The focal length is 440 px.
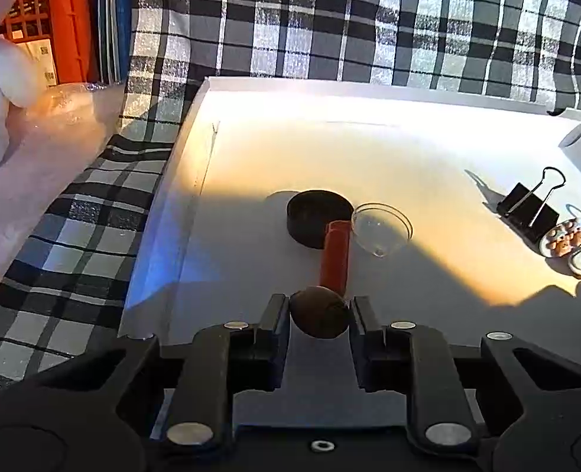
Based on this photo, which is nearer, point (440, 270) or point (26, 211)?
point (440, 270)

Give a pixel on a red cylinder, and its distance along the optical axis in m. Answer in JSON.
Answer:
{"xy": [335, 254], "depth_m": 0.194}

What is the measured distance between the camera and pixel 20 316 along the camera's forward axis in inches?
6.74

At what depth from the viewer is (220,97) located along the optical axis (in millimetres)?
273

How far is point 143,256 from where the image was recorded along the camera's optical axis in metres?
0.164

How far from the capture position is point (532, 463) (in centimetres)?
4.9

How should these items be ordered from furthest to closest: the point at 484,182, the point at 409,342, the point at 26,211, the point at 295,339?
1. the point at 484,182
2. the point at 26,211
3. the point at 295,339
4. the point at 409,342

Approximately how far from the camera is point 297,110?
284 mm

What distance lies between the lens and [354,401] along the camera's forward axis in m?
0.159

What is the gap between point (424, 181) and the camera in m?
0.257

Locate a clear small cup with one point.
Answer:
(382,230)

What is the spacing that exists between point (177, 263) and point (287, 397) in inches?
3.04

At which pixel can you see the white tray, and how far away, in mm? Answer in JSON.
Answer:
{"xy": [266, 135], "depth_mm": 274}

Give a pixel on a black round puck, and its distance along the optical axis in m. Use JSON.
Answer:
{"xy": [316, 218], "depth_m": 0.216}

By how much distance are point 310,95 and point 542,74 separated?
189 mm

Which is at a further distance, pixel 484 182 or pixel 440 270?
pixel 484 182

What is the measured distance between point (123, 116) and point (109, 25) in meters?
0.105

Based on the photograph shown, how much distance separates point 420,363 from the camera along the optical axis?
8.3 centimetres

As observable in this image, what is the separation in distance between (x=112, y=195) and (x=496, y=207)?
222mm

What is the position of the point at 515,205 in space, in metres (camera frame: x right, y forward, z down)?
(0.130, 0.233, -0.016)

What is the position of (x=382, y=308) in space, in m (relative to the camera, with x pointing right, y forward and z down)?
(0.040, 0.192, 0.032)

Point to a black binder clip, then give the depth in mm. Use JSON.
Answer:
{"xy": [532, 200], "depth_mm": 229}
